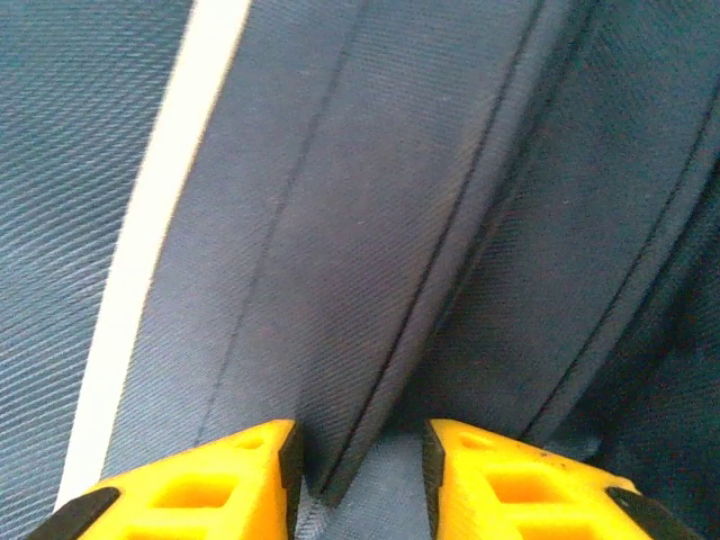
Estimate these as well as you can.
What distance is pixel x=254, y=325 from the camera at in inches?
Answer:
3.7 in
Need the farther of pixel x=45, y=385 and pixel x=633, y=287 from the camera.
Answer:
pixel x=45, y=385
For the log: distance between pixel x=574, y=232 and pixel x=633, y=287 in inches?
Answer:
0.6 in
